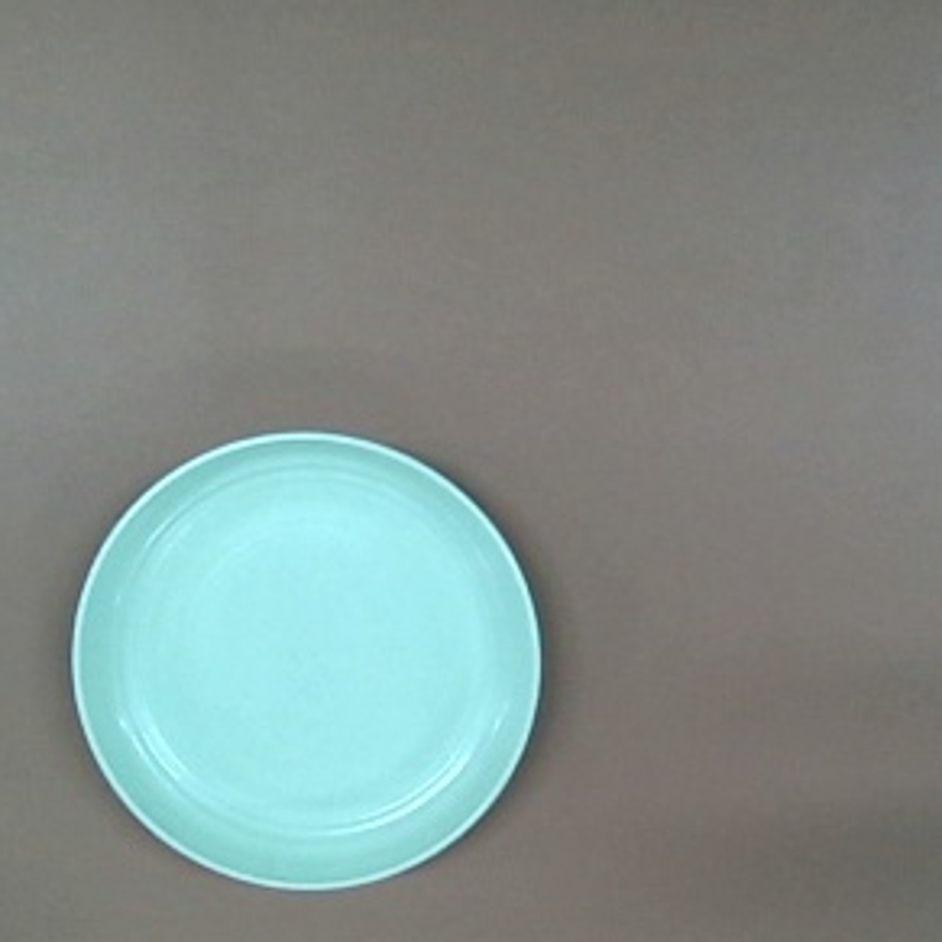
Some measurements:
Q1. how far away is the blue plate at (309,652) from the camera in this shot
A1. Around 55.4 cm.

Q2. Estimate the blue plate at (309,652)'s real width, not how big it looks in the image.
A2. The blue plate at (309,652): about 19.8 cm.

